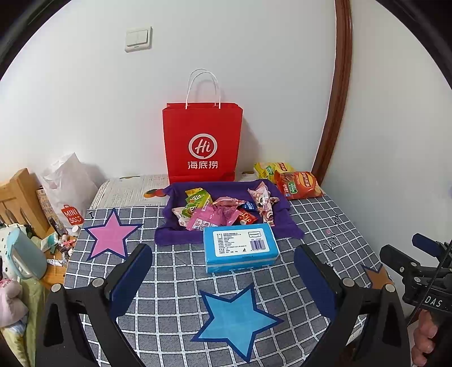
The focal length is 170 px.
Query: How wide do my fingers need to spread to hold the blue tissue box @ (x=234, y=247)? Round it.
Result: I'd put it at 10 cm.
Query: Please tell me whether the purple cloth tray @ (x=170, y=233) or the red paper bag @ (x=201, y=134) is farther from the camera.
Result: The red paper bag, I'd say.
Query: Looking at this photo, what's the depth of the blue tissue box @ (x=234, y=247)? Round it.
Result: That's 34 cm.
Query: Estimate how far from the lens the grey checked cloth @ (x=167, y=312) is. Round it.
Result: Roughly 26 cm.
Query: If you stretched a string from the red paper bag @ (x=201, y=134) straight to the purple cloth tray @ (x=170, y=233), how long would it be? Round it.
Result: Roughly 28 cm in a straight line.
